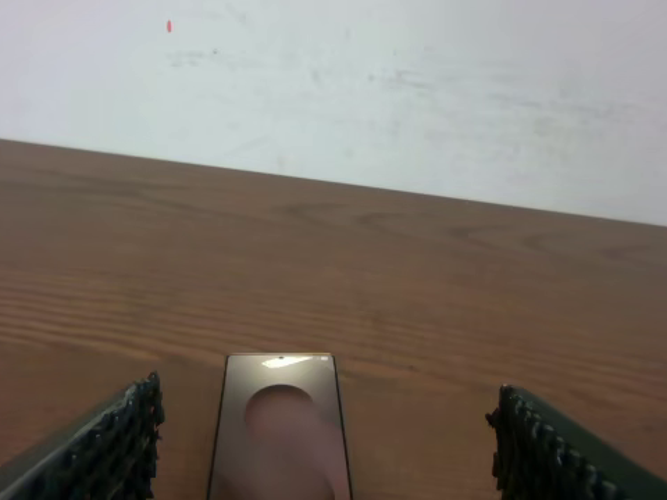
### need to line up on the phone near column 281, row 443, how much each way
3.4 cm left / 15.3 cm down

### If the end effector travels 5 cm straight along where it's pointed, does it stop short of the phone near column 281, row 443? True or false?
true

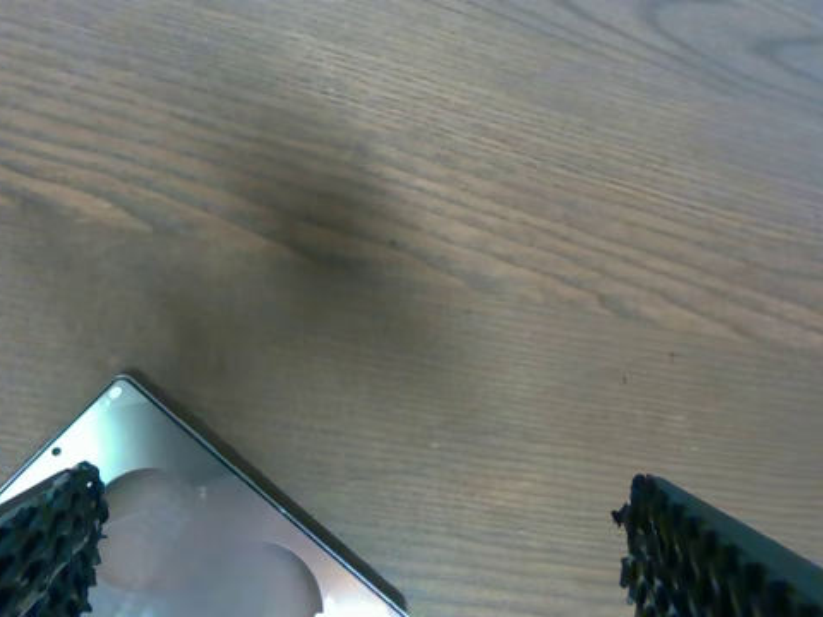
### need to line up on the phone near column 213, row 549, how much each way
6.6 cm left / 11.5 cm down

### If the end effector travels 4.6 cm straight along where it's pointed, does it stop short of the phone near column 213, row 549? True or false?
true

